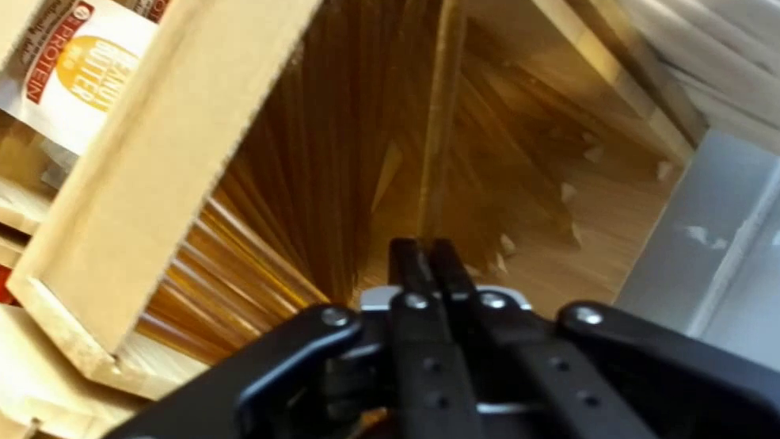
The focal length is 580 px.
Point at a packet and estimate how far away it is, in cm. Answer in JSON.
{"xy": [57, 88], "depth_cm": 25.7}
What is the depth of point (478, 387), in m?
0.12
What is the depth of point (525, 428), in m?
0.09
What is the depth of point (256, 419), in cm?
9.7
